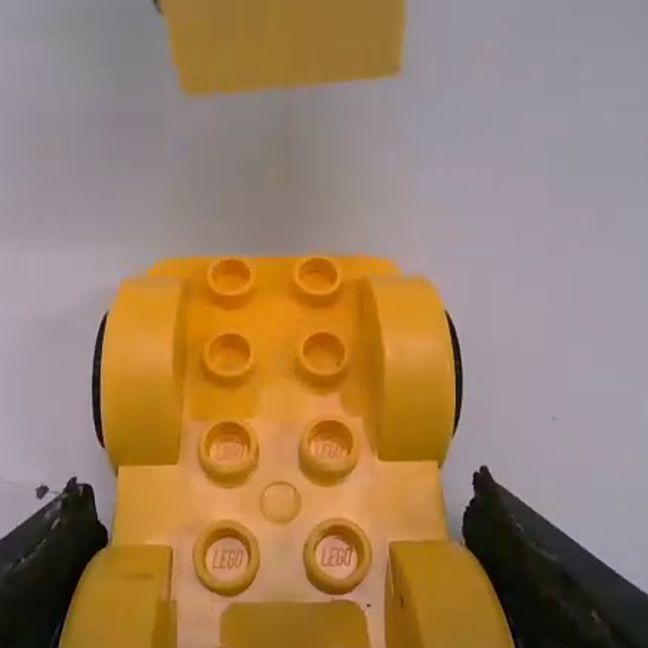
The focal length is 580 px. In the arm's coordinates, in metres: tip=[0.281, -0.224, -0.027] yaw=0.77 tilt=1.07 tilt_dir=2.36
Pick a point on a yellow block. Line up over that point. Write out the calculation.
Yellow block: at (262, 17)
Spot straight below the gripper: (276, 517)
Gap right in the picture ≈ 0.001 m
Gap up in the picture ≈ 0.057 m
Picture right, in the arm's axes = (cos(yaw), sin(yaw)) = (cos(0.77), sin(0.77)) = (0.718, 0.696)
Picture up, in the arm's axes = (-sin(yaw), cos(yaw)) = (-0.696, 0.718)
Move = gap right * picture right + gap up * picture up = 0.001 * (0.718, 0.696) + 0.057 * (-0.696, 0.718) = (-0.039, 0.042) m
Goal = tip + move = (0.281, -0.224) + (-0.039, 0.042) = (0.242, -0.182) m
Length of the move = sqrt((-0.039)^2 + 0.042^2) = 0.057 m
Lined up before the move (within 0.02 m)? 0.057 >= 0.02, so no
